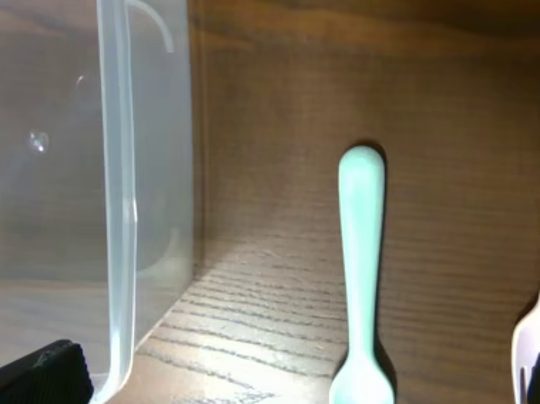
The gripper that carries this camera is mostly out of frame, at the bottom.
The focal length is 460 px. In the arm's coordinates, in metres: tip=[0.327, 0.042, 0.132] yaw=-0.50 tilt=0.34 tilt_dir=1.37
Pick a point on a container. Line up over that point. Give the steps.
Container: at (23, 118)
Where the gripper would land: (332, 255)
Error right in the picture ≈ -0.167 m
Error up in the picture ≈ 0.070 m
Picture right, in the arm's axes = (cos(yaw), sin(yaw)) = (cos(-0.50), sin(-0.50)) = (0.878, -0.479)
Picture up, in the arm's axes = (-sin(yaw), cos(yaw)) = (0.479, 0.878)
Move = error right * picture right + error up * picture up = -0.167 * (0.878, -0.479) + 0.070 * (0.479, 0.878) = (-0.113, 0.141) m
Target = tip + move = (0.327, 0.042) + (-0.113, 0.141) = (0.214, 0.183) m
Length of the move = sqrt((-0.113)^2 + 0.141^2) = 0.181 m
Lined up before moving (within 0.02 m)? 0.181 >= 0.02, so no
